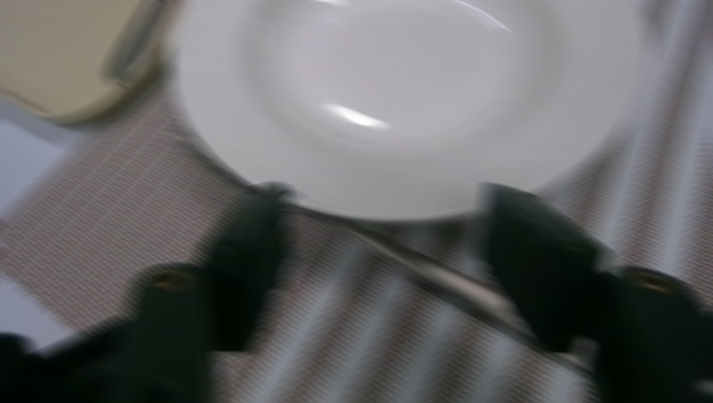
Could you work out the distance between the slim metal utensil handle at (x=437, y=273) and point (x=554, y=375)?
5.4cm
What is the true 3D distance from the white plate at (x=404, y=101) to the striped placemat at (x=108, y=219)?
15.5cm
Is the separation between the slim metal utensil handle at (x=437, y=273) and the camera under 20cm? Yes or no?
yes
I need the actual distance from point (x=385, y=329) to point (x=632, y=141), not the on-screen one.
14.7cm
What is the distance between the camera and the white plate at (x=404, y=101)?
18.4cm
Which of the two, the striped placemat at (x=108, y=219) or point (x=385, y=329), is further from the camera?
the striped placemat at (x=108, y=219)
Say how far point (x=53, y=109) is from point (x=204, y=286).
20.9cm
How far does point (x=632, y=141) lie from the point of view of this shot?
17.3cm
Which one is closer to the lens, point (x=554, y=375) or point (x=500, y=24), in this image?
point (x=554, y=375)
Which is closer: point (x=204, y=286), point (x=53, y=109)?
point (x=204, y=286)
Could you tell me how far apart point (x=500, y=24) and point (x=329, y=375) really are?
19.4cm
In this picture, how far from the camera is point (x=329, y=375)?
13.7cm
